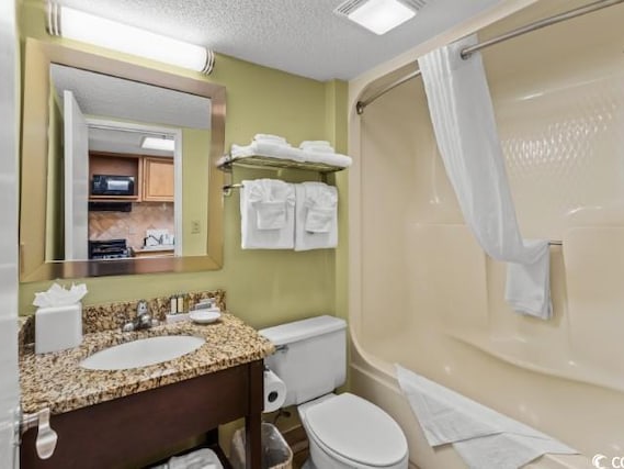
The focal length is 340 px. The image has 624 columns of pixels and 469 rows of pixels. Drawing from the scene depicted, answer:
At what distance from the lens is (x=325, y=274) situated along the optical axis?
2162 millimetres

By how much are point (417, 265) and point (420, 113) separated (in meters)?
1.13

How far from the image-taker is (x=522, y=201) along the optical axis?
7.10 feet

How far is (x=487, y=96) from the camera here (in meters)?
1.38

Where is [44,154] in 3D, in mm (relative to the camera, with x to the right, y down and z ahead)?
(-1081, -323, 1340)

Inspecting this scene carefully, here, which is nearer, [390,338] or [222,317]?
[222,317]

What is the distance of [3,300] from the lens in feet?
1.50

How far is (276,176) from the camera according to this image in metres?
1.96

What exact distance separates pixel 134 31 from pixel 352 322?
191 centimetres

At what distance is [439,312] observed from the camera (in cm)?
243

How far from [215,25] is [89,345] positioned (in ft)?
4.72

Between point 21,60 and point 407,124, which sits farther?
point 407,124

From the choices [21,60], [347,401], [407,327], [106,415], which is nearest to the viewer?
[106,415]

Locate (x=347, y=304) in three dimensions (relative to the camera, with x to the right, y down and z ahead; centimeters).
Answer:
(22, 45, 217)

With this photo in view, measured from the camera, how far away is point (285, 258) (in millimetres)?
2007

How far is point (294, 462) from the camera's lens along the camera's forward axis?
6.04 feet

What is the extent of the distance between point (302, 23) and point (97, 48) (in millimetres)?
908

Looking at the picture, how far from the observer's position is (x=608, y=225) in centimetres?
180

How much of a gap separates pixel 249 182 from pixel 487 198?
108 cm

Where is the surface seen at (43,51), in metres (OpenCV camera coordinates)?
(-1.08, -0.74, 1.33)

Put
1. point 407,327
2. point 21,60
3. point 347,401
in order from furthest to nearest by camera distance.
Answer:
point 407,327 > point 347,401 > point 21,60

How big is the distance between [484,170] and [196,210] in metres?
1.34

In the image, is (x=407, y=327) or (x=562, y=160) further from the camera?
(x=407, y=327)
